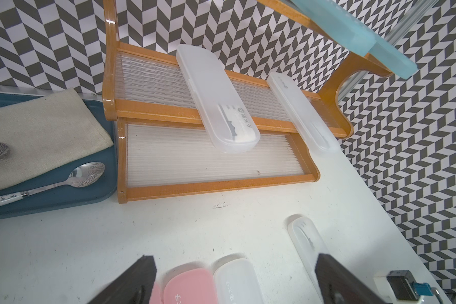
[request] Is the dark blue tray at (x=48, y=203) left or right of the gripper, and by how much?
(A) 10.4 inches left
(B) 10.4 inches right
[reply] A
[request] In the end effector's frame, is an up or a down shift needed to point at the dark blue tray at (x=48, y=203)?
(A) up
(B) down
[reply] B
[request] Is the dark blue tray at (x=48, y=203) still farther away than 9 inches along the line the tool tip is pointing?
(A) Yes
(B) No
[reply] B
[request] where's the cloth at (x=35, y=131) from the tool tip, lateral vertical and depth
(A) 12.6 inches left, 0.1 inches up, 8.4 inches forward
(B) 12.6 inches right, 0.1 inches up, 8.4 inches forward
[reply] A
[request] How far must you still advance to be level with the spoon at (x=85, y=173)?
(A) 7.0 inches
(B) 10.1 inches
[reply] A
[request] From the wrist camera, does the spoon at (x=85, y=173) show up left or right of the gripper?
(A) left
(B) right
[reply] A
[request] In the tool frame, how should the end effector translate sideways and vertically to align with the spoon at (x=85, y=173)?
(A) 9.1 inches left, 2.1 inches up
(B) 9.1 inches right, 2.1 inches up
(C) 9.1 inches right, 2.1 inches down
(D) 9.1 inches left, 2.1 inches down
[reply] D
